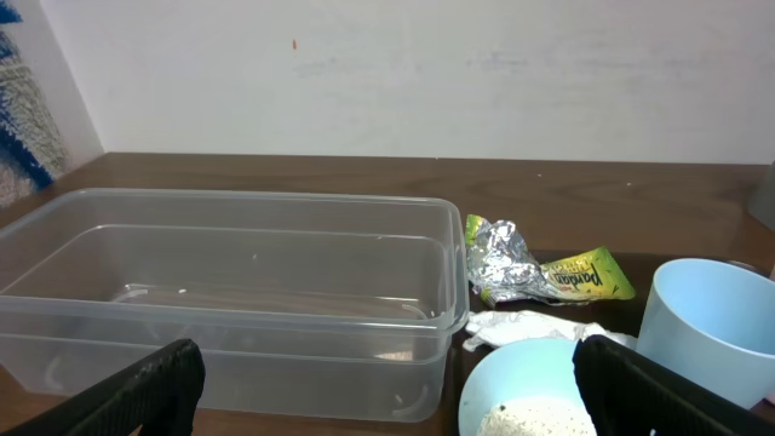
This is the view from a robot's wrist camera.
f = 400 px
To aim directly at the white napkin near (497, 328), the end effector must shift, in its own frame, down.
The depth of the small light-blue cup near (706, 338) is 19.5cm.
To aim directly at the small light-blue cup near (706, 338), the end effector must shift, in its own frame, down.
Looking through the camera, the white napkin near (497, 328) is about 27.9cm away.
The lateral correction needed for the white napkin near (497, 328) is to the right.
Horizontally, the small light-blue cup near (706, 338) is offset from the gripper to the right.
